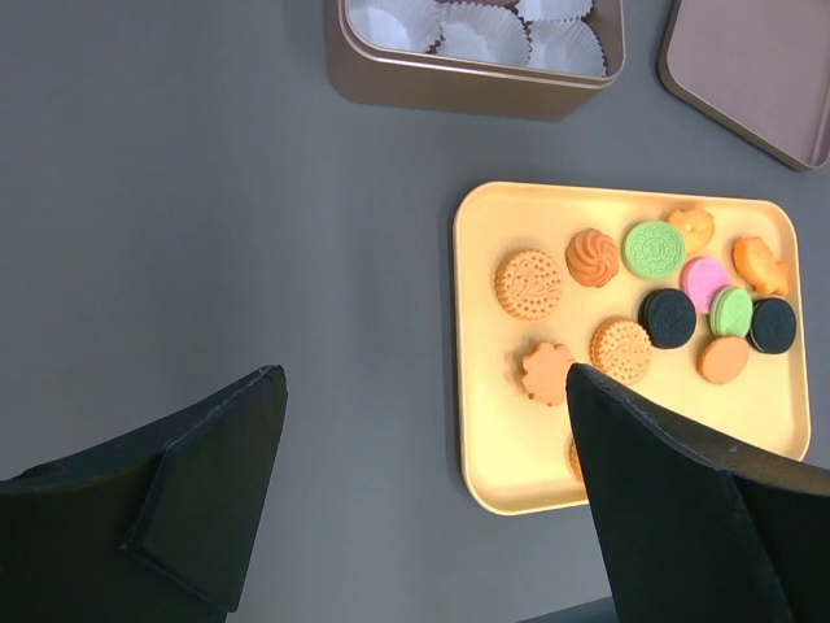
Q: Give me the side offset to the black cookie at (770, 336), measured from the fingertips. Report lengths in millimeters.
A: right: 279
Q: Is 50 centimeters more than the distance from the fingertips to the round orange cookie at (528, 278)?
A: Yes
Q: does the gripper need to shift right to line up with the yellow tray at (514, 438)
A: Yes
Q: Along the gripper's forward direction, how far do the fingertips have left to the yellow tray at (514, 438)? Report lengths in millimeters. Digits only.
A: 76
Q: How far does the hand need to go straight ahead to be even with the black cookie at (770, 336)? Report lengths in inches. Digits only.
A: 6.5
